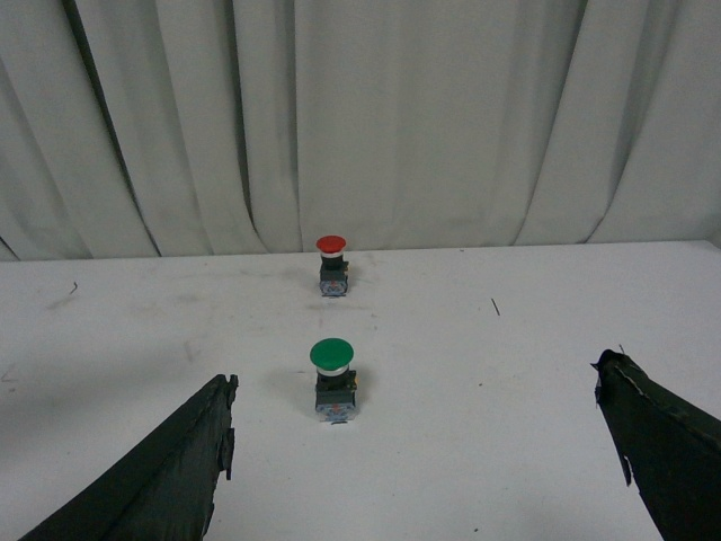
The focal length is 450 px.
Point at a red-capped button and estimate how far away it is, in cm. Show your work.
Position in the image: (329, 245)
Opposite edges: (317, 244), (345, 244)
Size in the image = 345 − 317 = 28 px
Real size ≈ 3.6 cm
Distance from the camera = focal length × real size / size in the image = 450 × 3.6 / 28 = 57.9 cm
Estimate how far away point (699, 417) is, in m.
0.077
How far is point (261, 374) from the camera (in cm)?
48.3
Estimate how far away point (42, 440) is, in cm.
41.6
